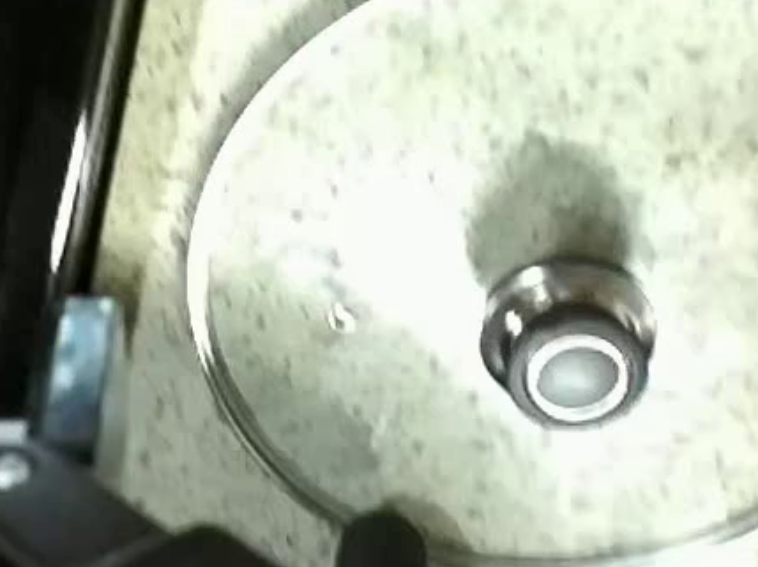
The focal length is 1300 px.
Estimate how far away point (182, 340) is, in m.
0.492
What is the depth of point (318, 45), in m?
0.429
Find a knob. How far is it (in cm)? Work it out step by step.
Pixel: (564, 315)
Opposite edges: (482, 331), (648, 354)
Size in the image = sqrt((648 - 482)^2 + (354 - 331)^2) = 168 px
True size ≈ 5.4 cm
Depth = focal length * true size / size in the image = 1300 * 5.4 / 168 = 41.8 cm
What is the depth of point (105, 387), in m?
0.133
